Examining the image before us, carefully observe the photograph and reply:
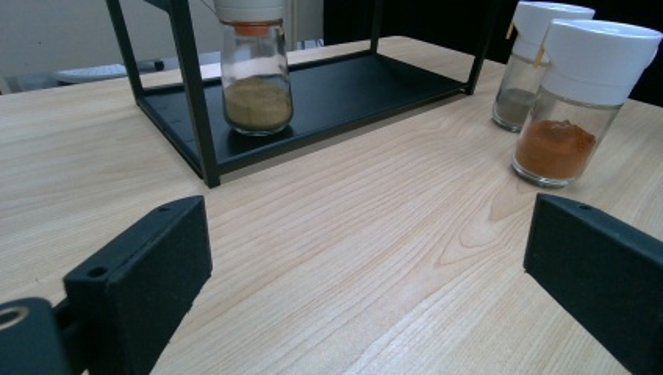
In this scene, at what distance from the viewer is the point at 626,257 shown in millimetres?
70

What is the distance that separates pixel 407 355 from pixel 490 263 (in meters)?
0.095

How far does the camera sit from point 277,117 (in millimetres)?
319

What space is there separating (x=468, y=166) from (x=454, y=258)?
134mm

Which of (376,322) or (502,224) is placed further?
(502,224)

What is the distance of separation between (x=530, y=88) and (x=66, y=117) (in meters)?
0.499

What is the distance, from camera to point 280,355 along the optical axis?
16.5 cm

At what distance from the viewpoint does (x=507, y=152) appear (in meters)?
0.360

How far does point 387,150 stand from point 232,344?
0.237 m

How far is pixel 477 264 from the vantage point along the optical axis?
22.5 cm

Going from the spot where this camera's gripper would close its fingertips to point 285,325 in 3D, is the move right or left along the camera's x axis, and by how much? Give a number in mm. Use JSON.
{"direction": "left", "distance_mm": 34}

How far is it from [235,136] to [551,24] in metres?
0.283

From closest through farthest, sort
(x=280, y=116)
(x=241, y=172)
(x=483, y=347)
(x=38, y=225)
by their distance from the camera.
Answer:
(x=483, y=347) < (x=38, y=225) < (x=241, y=172) < (x=280, y=116)

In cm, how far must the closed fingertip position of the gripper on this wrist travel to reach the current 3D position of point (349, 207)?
15.4

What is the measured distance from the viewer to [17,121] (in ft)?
1.120

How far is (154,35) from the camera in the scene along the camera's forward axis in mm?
1392

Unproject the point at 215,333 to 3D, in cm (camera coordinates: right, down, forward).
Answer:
(-5.8, 7.4, 17.0)

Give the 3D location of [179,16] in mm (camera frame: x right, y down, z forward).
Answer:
(-91, -103, 202)

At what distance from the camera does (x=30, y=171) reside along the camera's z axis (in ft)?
0.900

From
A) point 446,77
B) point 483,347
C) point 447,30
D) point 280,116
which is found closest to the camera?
point 483,347

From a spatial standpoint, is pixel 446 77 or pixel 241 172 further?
pixel 446 77

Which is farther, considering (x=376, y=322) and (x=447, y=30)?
(x=447, y=30)

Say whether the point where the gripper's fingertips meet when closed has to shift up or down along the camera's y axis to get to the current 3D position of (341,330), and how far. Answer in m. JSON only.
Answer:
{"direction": "down", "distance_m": 0.069}

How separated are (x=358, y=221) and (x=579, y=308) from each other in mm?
175

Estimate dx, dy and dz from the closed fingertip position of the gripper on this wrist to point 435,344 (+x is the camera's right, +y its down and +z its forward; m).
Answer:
(0.044, 0.076, 0.064)

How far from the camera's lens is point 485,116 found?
0.435 meters

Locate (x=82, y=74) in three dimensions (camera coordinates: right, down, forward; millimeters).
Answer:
(-1051, -479, 1422)
